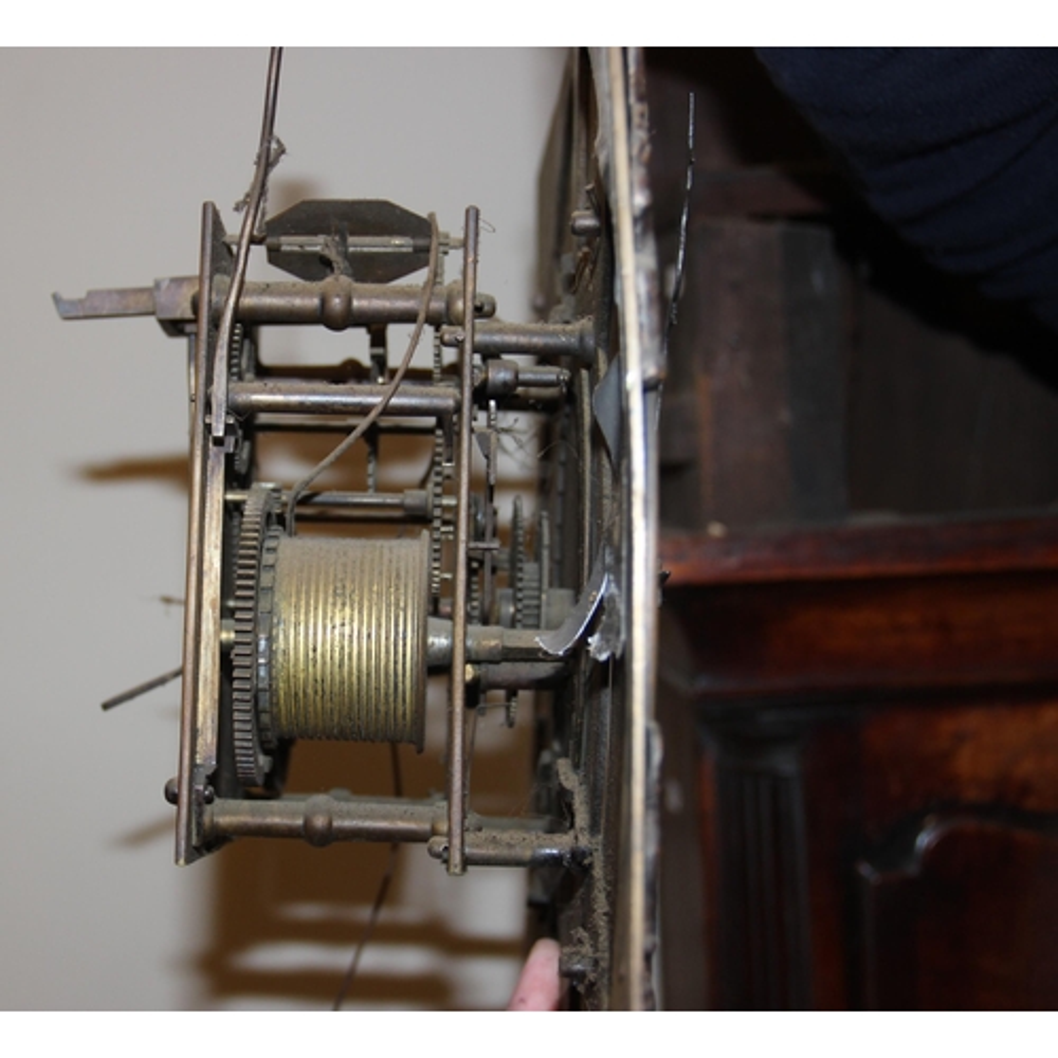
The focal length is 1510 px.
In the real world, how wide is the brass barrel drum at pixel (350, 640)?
about 49 mm
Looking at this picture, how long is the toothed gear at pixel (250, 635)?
about 73 mm
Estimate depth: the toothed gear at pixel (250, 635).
about 367 mm
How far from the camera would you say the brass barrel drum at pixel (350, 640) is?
about 370 mm
